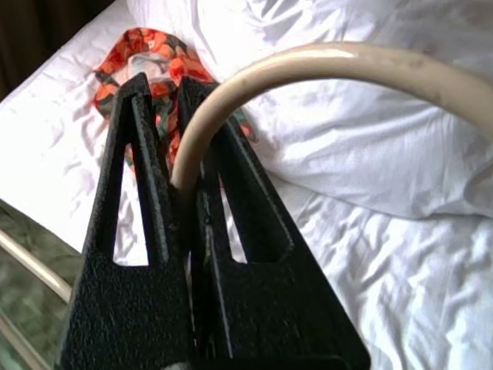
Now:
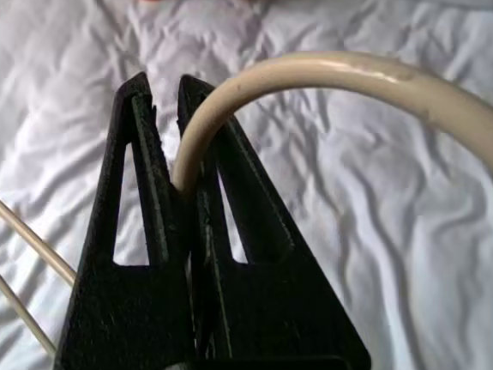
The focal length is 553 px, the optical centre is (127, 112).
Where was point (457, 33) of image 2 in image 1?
[381, 234]
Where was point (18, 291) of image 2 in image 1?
out of view
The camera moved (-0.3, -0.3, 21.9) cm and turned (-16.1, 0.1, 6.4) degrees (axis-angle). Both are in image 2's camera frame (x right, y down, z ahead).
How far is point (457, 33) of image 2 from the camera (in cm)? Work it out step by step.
Match in image 1: (381, 234)
Lens distortion: small
With the camera's turn undone = (381, 234) rotated by (16.1, -0.1, -6.4) degrees = (379, 48)
Parallax in x = 379 - 457 = -78 px
Pixels from centre = 379 - 127 = 252 px
Depth = (focal length * move right - pixels from centre * move ahead) / parallax = (553 * (-0.3) - 252 * 21.9) / (-78) = (-165.9 - 5518.8) / (-78) = -5684.7 / (-78) = 72.9 cm
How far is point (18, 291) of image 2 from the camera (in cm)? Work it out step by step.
Match in image 1: out of view, so can't triangulate
Estimated depth ~ 63.4 cm
